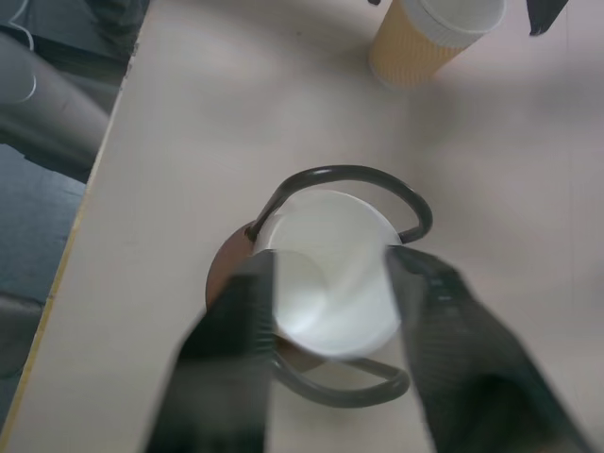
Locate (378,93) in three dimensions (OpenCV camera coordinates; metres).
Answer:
(0.071, -0.115, 0.323)

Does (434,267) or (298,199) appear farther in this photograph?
(298,199)

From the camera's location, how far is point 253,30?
302 mm

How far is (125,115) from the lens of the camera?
0.862 ft

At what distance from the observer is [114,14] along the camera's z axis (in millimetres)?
861

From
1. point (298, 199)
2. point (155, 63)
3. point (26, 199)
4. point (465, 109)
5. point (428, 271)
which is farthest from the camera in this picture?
point (26, 199)

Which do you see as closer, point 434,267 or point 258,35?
point 434,267

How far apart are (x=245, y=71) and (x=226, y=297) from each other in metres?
0.260

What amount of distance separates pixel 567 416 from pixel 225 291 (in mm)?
61

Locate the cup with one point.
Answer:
(329,274)

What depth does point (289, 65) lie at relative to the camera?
0.998 feet

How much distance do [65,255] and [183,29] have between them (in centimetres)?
18.9

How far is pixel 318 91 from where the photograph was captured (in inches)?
12.09

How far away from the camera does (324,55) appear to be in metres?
0.315

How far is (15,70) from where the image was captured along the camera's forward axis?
0.356 meters

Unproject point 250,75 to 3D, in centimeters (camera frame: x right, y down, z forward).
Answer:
(-3.7, -11.9, 29.4)

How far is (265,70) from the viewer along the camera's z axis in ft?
0.978

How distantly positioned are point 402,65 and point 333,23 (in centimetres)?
8.3
